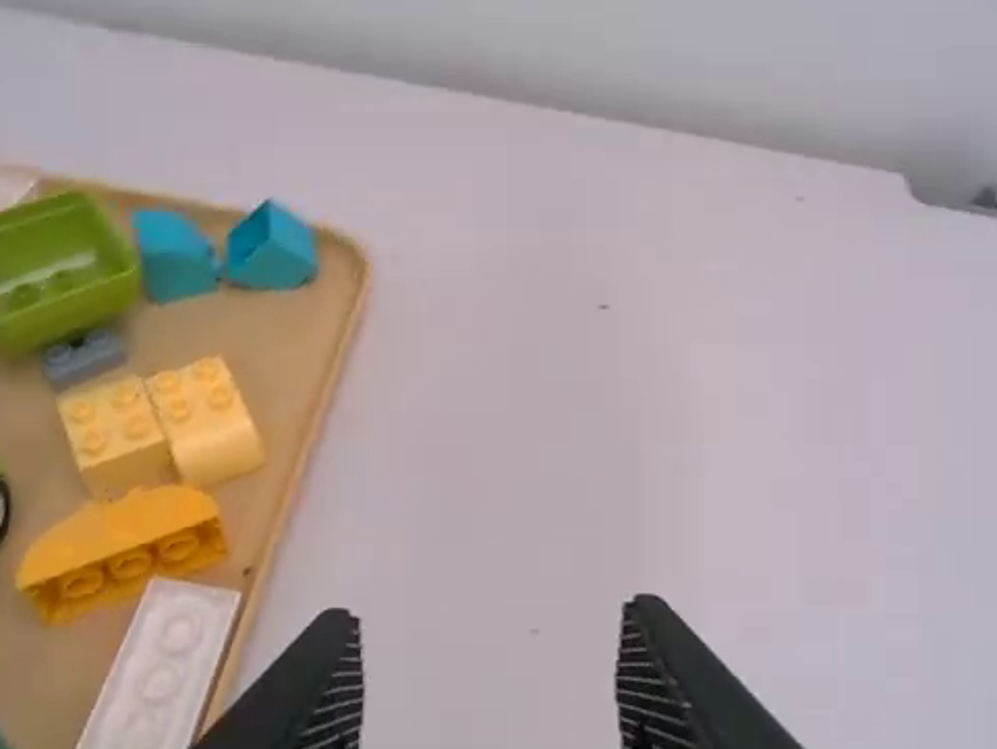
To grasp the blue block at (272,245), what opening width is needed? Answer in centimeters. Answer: roughly 4.3 centimeters
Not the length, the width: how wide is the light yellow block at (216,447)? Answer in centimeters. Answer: roughly 3.1 centimeters
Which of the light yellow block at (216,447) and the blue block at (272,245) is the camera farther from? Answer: the blue block
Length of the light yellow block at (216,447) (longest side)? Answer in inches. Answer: roughly 2.0 inches
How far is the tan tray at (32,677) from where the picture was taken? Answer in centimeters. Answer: roughly 26.5 centimeters
